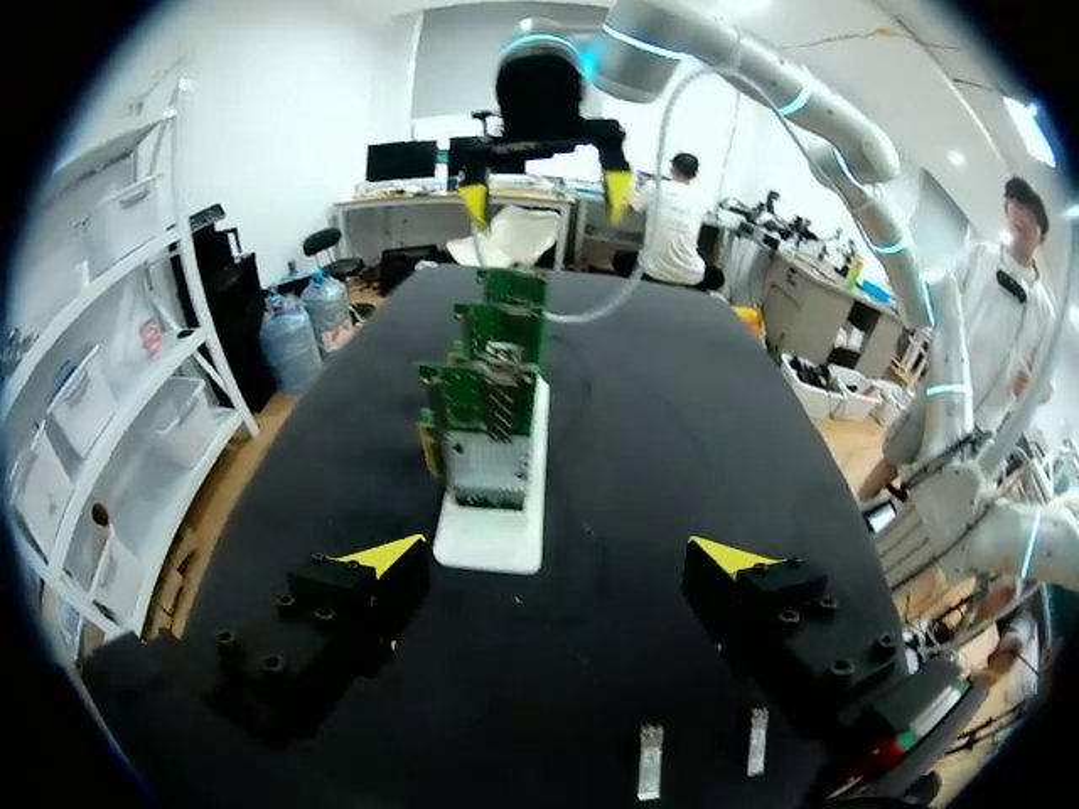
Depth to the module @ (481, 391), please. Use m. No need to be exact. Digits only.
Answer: 0.18
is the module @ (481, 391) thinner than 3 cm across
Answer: no
